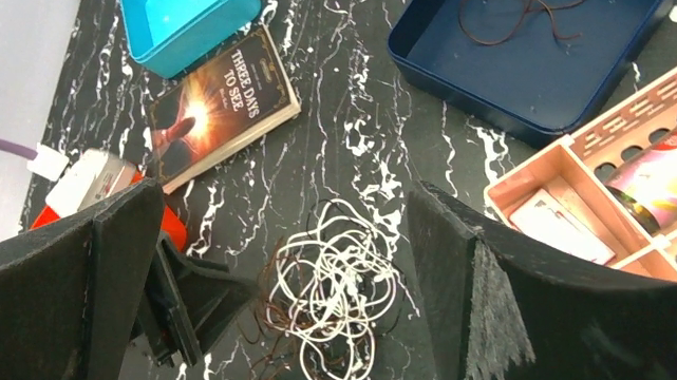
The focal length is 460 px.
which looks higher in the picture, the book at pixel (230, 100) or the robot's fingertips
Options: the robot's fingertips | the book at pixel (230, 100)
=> the book at pixel (230, 100)
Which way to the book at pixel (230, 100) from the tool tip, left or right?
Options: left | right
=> left
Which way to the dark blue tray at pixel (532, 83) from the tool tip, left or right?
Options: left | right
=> right
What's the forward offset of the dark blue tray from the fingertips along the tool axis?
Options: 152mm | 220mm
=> 220mm
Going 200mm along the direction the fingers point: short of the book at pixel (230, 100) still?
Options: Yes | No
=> Yes
